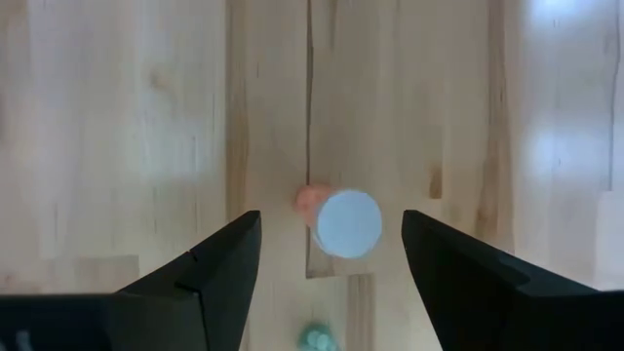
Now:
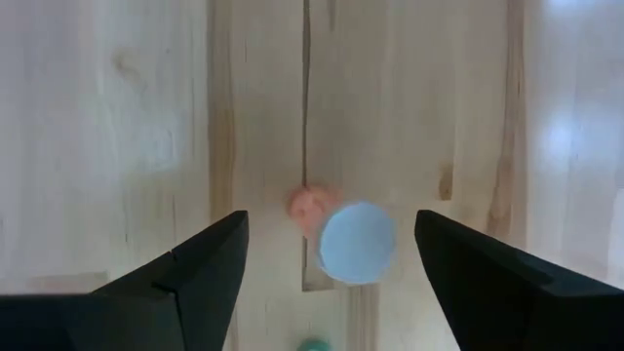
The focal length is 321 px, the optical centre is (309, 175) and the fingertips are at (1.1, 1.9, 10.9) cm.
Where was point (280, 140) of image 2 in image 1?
[287, 144]
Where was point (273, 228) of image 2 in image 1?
[281, 220]
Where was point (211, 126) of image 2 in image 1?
[227, 132]
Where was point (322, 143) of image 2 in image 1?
[323, 146]
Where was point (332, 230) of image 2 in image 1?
[329, 214]
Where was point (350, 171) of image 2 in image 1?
[348, 170]
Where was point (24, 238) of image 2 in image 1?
[72, 225]
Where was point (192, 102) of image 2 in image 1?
[212, 112]
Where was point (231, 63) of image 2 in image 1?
[245, 78]
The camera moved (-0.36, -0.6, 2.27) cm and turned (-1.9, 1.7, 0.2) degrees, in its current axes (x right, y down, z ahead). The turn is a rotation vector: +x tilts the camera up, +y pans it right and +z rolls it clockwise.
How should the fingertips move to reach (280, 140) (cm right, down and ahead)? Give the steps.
Same point in image 1: (287, 144)
Lens distortion: small
Without the rotation = (287, 144) rotated by (1.9, -1.7, -0.2) degrees = (277, 133)
Disparity in y = 133 − 140 = -7 px, too small to triangulate
Depth by eye ≈ 15.4 cm
Right of the camera = (x − centre x) × depth ÷ focal length = (280 − 309) × 15.4 ÷ 321 = -1.4 cm
Down from the camera = (y − centre y) × depth ÷ focal length = (140 − 175) × 15.4 ÷ 321 = -1.7 cm
From the fingertips = (right, down, depth) − fingertips = (-1.4, -1.7, 15.4) − (1.1, 1.9, 10.9) = (-2.5, -3.6, 4.5) cm
Would closing now pinch that exact spot? no
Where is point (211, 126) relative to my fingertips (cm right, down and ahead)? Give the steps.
Same point in image 1: (227, 132)
Lens distortion: small
Without the rotation = (227, 132) rotated by (1.9, -1.7, -0.2) degrees = (216, 121)
Disparity in x = 216 − 211 = 5 px, too small to triangulate
Depth by eye ≈ 14.5 cm
Right of the camera = (x − centre x) × depth ÷ focal length = (211 − 309) × 14.5 ÷ 321 = -4.4 cm
Down from the camera = (y − centre y) × depth ÷ focal length = (126 − 175) × 14.5 ÷ 321 = -2.2 cm
From the fingertips = (right, down, depth) − fingertips = (-4.4, -2.2, 14.5) − (1.1, 1.9, 10.9) = (-5.5, -4.1, 3.6) cm
Would closing now pinch that exact spot? no
